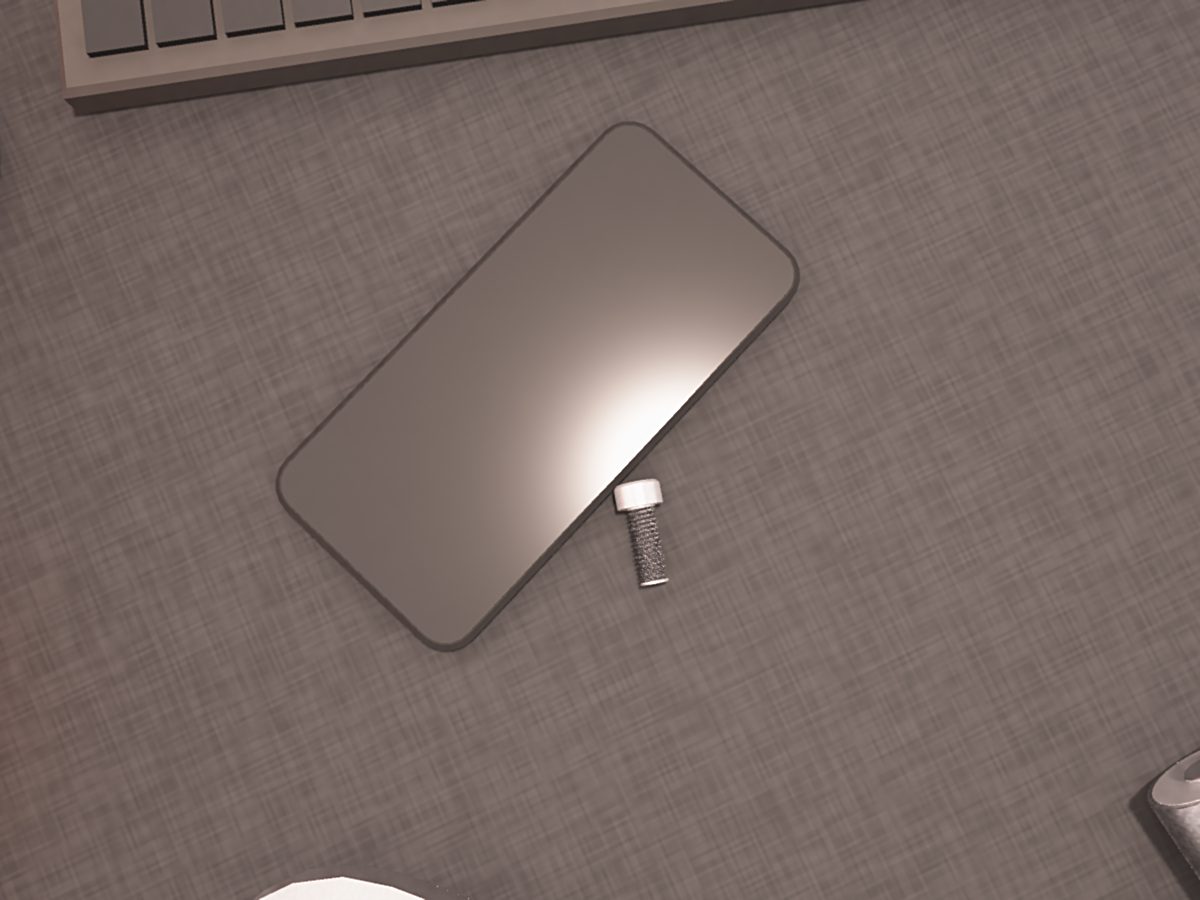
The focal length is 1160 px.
[request] The phone at (537, 384) is how far from the camera?
a: 1001 millimeters
b: 1787 millimeters
c: 561 millimeters
d: 314 millimeters
[reply] d
[request] Based on this photo, what's the distance between the bolt at (640, 509) and the phone at (537, 384)?
a: 88 millimeters
b: 22 millimeters
c: 44 millimeters
[reply] c
[request] From where this photo was taken, how far away is the bolt at (640, 509)?
a: 97 millimeters
b: 309 millimeters
c: 174 millimeters
[reply] b
[request] Estimate the camera's range to point (574, 34).
a: 329 millimeters
b: 101 millimeters
c: 222 millimeters
d: 150 millimeters
[reply] a
[request] Roughly how far is point (36, 635) from point (574, 34) in the actual scene?
a: 129 millimeters
b: 222 millimeters
[reply] b
[request] Can you tell how far point (865, 463) is from the camera?
a: 189 millimeters
b: 320 millimeters
[reply] b
